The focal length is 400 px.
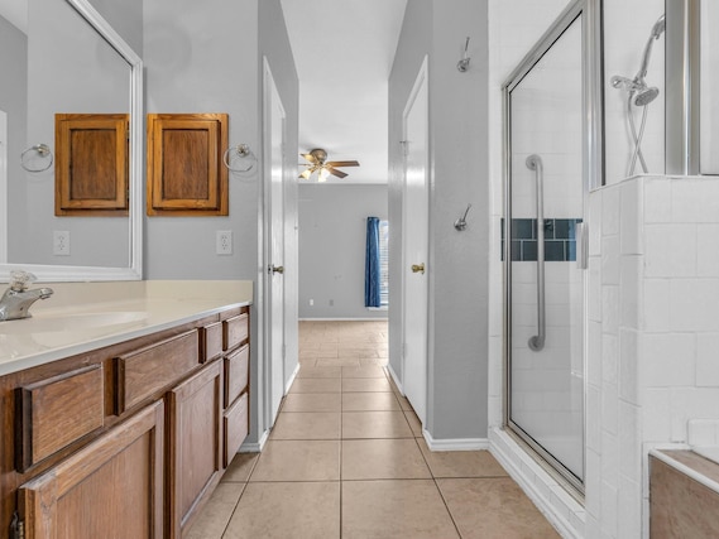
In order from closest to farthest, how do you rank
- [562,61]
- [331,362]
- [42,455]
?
1. [42,455]
2. [562,61]
3. [331,362]

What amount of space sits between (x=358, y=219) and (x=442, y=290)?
565 cm

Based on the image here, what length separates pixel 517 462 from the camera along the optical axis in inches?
68.3

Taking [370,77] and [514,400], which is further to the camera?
[370,77]

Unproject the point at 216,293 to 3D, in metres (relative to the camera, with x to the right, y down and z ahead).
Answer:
(-0.68, 0.11, 1.90)

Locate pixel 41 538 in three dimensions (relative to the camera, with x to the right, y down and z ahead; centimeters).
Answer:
(-51, 43, 63)

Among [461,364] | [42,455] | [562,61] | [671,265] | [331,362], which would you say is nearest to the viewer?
[42,455]

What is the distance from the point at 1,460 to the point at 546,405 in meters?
1.84

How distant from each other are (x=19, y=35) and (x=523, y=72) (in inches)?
76.2

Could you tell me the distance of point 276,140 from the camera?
2409 mm

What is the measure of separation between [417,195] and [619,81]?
120 cm

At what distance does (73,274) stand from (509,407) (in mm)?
1974

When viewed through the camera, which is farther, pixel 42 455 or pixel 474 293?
pixel 474 293

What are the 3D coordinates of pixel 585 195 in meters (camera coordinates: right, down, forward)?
(0.81, -0.27, 1.45)

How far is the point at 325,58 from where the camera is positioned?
334cm

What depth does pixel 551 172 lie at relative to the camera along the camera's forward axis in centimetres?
184

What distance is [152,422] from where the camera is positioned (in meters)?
1.00

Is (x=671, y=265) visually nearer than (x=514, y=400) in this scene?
Yes

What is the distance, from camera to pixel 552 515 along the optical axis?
1.44 meters

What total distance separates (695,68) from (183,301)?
6.17 ft

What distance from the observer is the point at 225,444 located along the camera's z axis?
1.55m

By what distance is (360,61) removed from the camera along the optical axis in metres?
3.41

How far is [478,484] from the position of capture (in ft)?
5.60
